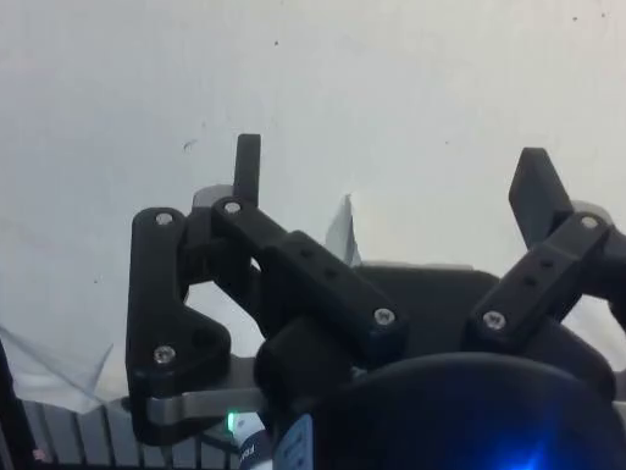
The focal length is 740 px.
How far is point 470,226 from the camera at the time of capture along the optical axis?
71.5 cm

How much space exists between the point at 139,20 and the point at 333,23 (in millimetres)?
150

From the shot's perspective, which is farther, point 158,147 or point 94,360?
point 94,360

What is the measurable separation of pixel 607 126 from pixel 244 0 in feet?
1.046

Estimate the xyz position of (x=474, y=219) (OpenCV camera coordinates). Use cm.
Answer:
(15.2, -1.5, 70.9)

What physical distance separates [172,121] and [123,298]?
24.5 cm

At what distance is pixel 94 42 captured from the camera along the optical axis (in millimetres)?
592

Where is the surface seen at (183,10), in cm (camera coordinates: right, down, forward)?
(-9.9, -17.1, 57.0)

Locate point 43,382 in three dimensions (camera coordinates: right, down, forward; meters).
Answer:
(-0.326, 0.179, 0.888)

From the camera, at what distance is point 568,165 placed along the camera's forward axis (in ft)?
2.191

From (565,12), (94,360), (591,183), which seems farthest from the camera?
(94,360)

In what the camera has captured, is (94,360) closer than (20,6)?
No

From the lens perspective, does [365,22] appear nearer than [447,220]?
Yes

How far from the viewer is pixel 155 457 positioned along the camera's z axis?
38.15 inches

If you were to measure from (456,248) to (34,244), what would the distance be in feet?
1.392

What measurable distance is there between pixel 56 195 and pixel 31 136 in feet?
0.225

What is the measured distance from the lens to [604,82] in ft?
1.999

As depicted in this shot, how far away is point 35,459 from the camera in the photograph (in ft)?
3.243

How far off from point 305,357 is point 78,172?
595 mm

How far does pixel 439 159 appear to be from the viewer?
661mm

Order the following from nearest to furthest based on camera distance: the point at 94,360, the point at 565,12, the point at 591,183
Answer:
the point at 565,12 → the point at 591,183 → the point at 94,360

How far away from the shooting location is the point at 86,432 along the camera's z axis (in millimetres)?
931

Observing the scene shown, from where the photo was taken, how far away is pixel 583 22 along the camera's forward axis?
1.879ft
